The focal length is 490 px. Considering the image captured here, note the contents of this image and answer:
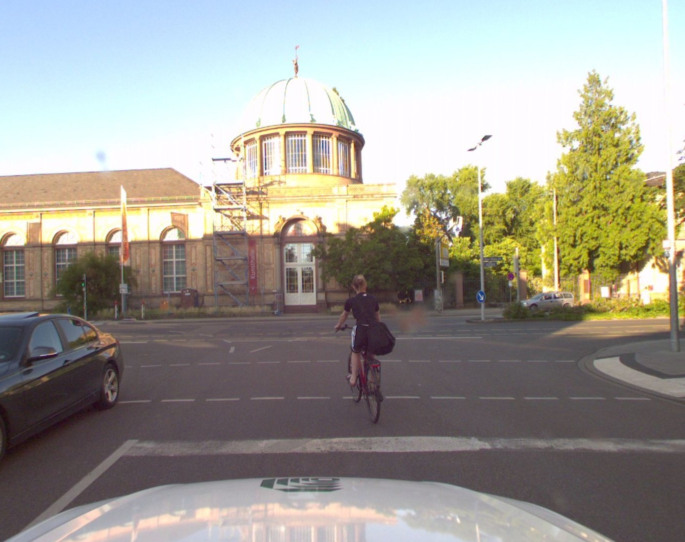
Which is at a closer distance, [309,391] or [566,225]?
[309,391]

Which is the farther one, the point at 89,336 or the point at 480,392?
the point at 480,392

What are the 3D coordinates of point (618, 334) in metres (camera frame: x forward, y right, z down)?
(18.06, 9.48, 2.23)

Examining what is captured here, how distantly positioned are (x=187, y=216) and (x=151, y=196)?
4216 mm

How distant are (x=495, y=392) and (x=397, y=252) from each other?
2920cm

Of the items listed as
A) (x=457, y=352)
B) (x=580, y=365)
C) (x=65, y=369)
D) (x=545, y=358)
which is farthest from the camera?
(x=457, y=352)

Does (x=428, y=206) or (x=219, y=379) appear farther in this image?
(x=428, y=206)

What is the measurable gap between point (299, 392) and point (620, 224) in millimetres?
42305

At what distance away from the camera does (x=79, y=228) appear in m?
40.8

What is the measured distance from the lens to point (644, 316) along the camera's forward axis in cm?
2475

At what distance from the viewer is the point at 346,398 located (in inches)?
281

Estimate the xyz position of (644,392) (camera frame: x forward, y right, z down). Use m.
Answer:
(8.23, 4.74, 1.94)

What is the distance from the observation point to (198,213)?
41.1m

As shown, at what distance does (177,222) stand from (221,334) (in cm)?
2423

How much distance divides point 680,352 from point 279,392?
9.53 m

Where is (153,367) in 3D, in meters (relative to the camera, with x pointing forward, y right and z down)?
(10.75, -4.43, 2.20)

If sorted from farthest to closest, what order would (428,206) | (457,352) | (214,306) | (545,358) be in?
(428,206) > (214,306) > (457,352) > (545,358)

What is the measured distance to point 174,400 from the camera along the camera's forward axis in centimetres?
694

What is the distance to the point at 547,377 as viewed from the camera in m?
9.42

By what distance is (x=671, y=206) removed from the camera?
1220 cm

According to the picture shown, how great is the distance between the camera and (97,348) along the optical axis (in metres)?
6.39

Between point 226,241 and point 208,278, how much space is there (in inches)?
137

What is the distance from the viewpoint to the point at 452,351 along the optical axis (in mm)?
13248
